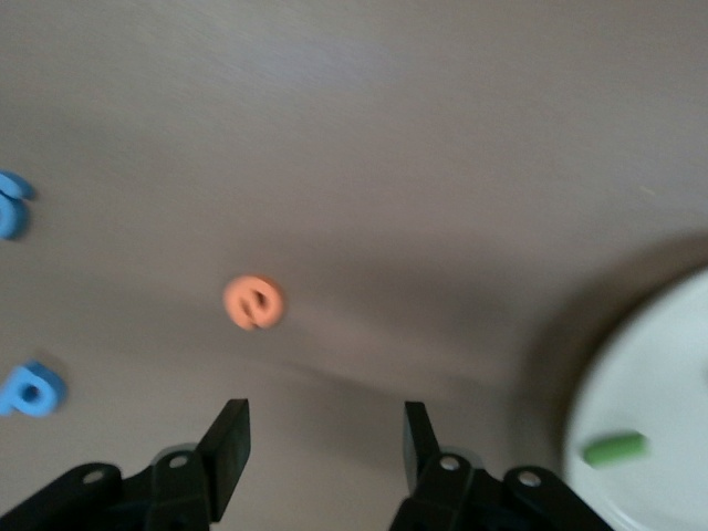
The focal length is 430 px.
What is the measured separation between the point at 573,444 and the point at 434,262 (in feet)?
0.378

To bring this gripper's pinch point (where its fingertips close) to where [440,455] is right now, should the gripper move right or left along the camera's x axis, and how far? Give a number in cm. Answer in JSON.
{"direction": "right", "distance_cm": 3.4}

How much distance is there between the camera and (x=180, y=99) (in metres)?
0.193

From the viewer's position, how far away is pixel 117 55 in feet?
0.620

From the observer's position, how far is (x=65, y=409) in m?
0.233

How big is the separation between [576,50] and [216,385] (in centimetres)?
23.6

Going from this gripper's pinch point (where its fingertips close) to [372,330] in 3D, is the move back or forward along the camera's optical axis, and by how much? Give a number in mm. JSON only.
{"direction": "forward", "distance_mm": 54}

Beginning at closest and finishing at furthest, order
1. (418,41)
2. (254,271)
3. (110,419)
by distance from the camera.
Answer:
(418,41) < (254,271) < (110,419)

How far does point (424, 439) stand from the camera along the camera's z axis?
12.8cm

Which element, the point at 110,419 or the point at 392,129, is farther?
the point at 110,419

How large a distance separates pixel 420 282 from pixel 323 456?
0.369 feet

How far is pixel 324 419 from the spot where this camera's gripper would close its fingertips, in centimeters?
7.1

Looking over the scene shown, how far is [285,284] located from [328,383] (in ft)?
0.189

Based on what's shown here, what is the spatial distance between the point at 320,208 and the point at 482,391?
127 mm

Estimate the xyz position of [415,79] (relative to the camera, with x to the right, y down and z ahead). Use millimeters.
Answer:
(26, -83, 189)

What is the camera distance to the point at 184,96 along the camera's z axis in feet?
0.632

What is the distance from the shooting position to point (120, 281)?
0.214 m

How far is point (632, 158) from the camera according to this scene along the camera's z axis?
0.195 metres

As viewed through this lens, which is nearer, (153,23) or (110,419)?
(153,23)

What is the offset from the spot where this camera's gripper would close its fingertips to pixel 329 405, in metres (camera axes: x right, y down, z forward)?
(-0.004, 0.014, 0.065)

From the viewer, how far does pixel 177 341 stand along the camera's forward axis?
0.727ft

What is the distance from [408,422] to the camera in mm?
138

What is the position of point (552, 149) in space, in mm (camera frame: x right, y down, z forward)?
(90, -54, 195)

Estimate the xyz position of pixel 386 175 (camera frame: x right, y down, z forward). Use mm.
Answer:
(14, -43, 199)

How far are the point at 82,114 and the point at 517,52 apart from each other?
19.8 cm

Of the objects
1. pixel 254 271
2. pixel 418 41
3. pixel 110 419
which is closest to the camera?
pixel 418 41

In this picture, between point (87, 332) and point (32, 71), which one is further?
point (87, 332)
